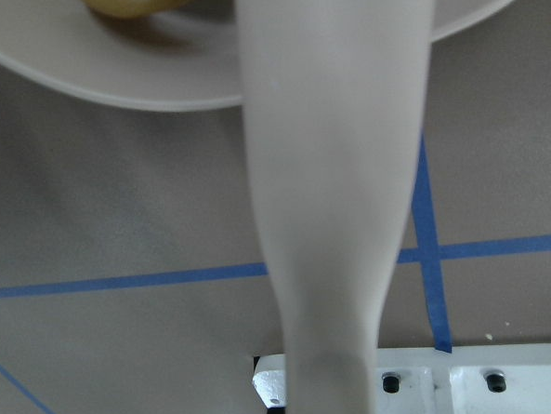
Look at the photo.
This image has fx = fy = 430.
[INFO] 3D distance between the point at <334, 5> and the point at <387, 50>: 2.4 centimetres.
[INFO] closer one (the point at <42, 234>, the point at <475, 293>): The point at <475, 293>.
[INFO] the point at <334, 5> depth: 13.1 centimetres.
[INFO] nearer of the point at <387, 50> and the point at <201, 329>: The point at <387, 50>.
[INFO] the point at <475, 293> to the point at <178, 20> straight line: 20.0 centimetres.
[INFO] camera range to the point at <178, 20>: 16.5 centimetres.
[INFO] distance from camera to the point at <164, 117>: 20.3 centimetres.
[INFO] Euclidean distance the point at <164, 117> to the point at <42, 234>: 13.4 centimetres.
